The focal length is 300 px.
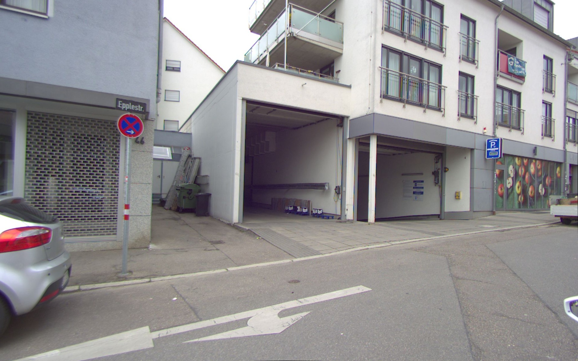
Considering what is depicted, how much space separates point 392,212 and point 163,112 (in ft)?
73.0

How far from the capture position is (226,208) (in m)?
11.4

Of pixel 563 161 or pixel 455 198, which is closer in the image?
pixel 455 198

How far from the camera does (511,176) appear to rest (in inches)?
682

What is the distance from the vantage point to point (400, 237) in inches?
339

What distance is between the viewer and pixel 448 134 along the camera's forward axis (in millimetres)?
14324

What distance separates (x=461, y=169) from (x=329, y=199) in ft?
24.5

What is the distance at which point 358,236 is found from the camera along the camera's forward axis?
8581 mm

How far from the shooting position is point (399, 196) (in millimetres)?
19365

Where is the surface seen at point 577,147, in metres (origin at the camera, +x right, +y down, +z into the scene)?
(20.79, -2.48, 21.52)

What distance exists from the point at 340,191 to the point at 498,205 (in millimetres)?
9993

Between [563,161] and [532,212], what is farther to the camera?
[563,161]

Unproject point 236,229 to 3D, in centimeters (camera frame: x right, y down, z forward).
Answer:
(-184, 151, 991)

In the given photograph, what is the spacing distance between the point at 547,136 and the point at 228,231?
21.7 m

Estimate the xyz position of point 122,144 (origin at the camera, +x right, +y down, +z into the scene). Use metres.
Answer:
(-3.86, -0.85, 6.79)

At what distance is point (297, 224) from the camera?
34.2 feet

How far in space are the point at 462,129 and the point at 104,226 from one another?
51.2 feet

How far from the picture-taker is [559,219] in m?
13.4

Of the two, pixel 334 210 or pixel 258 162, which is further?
pixel 258 162

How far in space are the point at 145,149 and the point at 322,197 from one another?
955 centimetres

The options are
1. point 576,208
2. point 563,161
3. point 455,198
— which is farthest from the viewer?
point 563,161

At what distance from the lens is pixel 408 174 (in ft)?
61.6

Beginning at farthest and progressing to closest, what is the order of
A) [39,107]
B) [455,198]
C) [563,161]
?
[563,161], [455,198], [39,107]
